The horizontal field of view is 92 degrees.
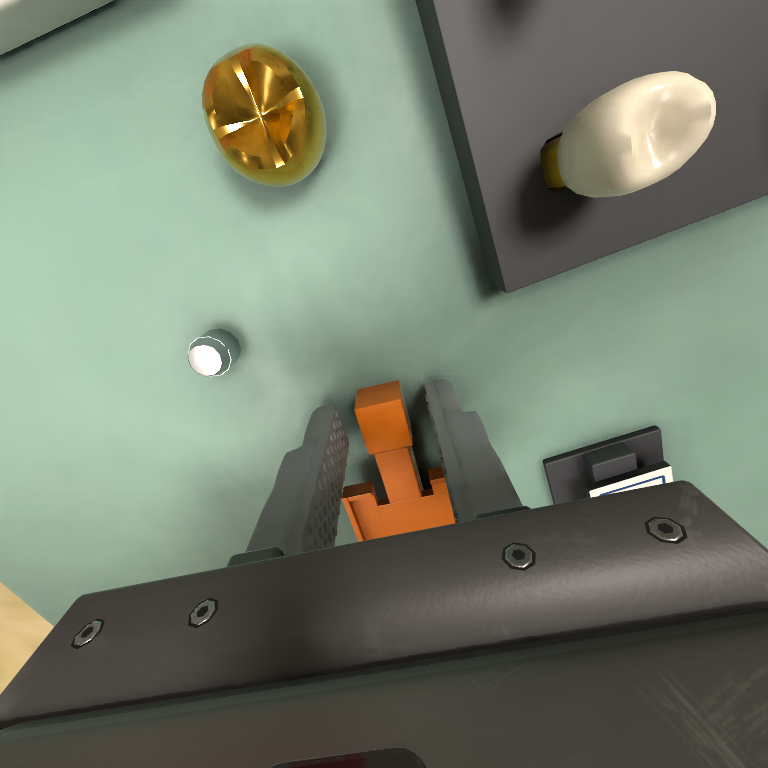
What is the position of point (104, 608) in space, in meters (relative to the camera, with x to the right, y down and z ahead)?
(-0.049, 0.040, 0.065)

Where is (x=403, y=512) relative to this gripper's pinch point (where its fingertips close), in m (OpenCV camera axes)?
(0.008, 0.042, 0.005)

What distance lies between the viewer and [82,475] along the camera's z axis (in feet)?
0.560

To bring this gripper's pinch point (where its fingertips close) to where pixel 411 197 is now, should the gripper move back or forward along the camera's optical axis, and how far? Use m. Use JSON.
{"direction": "back", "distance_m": 0.029}

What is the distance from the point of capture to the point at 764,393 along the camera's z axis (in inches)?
6.08

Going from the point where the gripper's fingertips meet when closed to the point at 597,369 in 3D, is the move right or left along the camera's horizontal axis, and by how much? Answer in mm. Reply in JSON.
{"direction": "right", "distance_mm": 86}

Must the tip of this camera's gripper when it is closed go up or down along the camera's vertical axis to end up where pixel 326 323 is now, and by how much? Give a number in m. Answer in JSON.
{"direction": "up", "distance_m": 0.035}

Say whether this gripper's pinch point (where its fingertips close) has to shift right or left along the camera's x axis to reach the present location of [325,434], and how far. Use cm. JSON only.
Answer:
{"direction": "left", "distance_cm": 2.1}

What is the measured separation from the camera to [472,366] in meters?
0.149

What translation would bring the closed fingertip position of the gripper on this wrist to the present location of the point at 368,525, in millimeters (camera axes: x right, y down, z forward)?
(-7, 49, 8)

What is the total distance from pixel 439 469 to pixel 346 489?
39mm

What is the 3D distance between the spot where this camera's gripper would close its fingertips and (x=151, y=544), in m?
0.143

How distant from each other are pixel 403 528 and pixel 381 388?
0.063 metres

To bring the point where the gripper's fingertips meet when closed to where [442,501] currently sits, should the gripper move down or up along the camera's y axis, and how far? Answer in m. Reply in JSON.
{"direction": "down", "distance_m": 0.037}

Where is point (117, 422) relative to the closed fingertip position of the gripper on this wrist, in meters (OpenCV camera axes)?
(-0.115, 0.004, 0.007)

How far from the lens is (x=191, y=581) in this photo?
6.6 centimetres

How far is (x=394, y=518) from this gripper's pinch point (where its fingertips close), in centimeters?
4.6

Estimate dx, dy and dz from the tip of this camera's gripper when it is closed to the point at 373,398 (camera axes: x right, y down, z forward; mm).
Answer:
(-5, -7, -11)

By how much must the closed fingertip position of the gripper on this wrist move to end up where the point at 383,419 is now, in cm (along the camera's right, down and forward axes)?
(-0.1, 0.1, -1.4)
